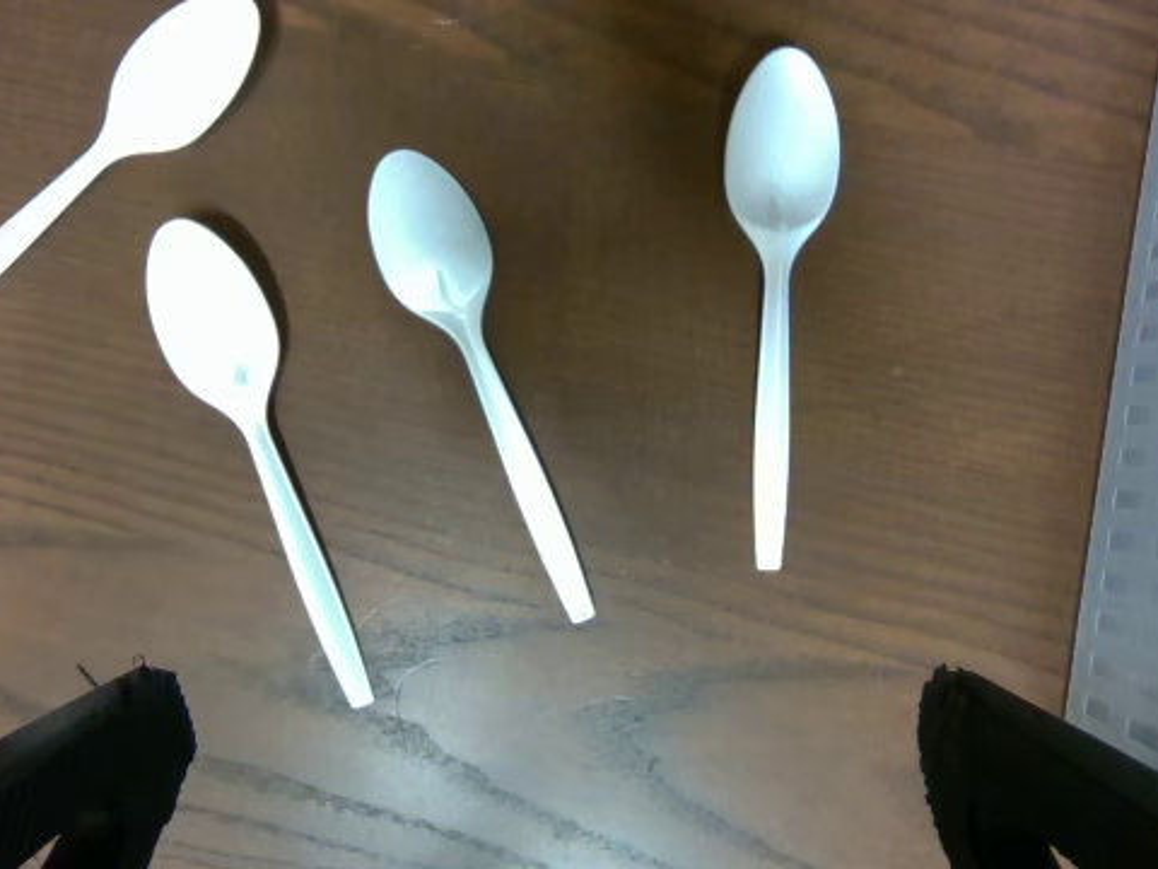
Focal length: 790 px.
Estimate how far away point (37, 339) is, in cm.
26.3
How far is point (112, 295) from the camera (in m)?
0.26
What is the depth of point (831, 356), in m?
0.26
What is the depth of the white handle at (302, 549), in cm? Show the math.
True size: about 10.0 cm
Endpoints: (255, 426), (362, 705)
Apparent size = sqrt((362 - 255)^2 + (705 - 426)^2) = 299 px
Distance = focal length * true size / apparent size = 790 * 10.0 / 299 = 26.4 cm
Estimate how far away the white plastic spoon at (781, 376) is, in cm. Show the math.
True size: about 16.8 cm
Endpoints: (781, 49), (781, 566)
Apparent size = 566 - 49 = 517 px
Distance = focal length * true size / apparent size = 790 * 16.8 / 517 = 25.7 cm
